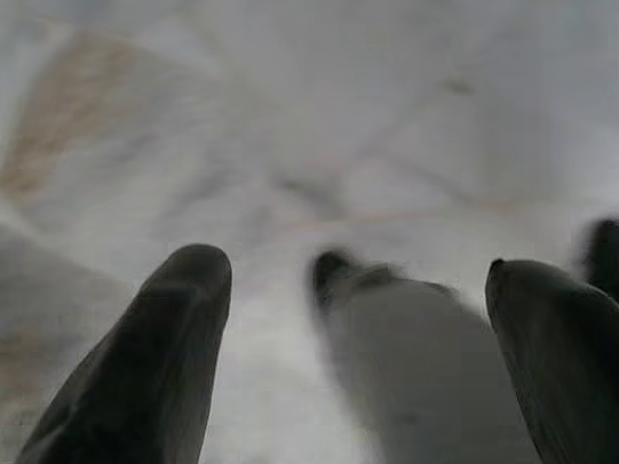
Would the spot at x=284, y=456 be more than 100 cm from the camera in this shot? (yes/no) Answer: no
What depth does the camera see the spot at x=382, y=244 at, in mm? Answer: 619 mm
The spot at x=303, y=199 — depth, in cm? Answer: 62.4 cm
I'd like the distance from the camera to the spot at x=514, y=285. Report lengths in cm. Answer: 9.0 cm
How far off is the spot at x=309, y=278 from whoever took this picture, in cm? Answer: 63.4 cm
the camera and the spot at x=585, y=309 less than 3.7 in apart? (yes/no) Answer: yes
